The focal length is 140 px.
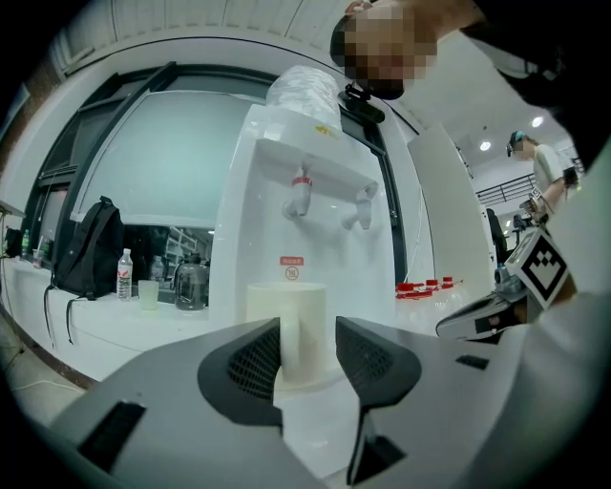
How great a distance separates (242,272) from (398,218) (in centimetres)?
145.8

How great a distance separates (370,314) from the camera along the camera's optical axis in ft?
0.78

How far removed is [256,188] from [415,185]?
1465 millimetres

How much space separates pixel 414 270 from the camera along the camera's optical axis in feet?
3.46

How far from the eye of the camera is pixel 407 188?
3.802 ft

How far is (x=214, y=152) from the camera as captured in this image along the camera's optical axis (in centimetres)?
72.2

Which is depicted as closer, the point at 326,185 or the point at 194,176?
the point at 326,185

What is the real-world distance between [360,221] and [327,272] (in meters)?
0.10

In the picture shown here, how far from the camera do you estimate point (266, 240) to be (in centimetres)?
18.5

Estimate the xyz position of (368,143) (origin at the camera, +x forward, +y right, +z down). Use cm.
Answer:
(126.5, 64.8, -107.3)

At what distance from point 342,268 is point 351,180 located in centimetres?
16.3

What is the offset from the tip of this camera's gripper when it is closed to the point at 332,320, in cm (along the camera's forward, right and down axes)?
(9.4, 3.1, 6.2)

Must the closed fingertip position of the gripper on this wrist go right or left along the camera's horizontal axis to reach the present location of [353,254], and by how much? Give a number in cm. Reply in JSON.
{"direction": "right", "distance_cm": 7.3}

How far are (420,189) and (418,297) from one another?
113.5 cm

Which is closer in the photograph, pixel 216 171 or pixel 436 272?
pixel 216 171

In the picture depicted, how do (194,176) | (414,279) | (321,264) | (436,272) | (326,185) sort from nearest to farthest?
(321,264) → (326,185) → (194,176) → (436,272) → (414,279)

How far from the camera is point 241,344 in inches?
2.40

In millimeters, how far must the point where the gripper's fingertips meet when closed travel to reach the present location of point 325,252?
121

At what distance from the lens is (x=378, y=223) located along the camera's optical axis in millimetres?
263

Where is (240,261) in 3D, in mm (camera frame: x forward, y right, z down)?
(144, -71, 17)

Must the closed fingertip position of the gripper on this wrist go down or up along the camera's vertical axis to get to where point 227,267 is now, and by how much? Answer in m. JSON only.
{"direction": "up", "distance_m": 0.031}

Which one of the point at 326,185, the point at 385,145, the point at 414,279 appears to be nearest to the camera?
the point at 326,185

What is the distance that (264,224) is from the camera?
18.6 cm

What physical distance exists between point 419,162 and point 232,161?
1590mm

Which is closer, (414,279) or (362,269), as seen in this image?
(362,269)

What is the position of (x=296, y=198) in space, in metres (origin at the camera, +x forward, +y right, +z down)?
(0.166, -0.013, -0.056)

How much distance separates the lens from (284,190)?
0.682 feet
